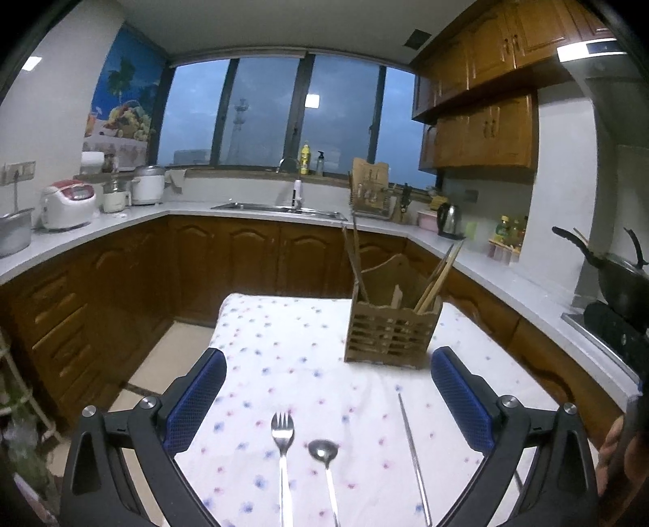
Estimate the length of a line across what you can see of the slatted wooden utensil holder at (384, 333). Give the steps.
Real span ≈ 21.0 cm
Edges: (388, 364), (403, 255)
Apparent span = √((403 - 388)² + (364 - 255)²) = 110 px
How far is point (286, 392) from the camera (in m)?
0.357
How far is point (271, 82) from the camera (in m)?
1.559
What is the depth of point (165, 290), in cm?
138.5
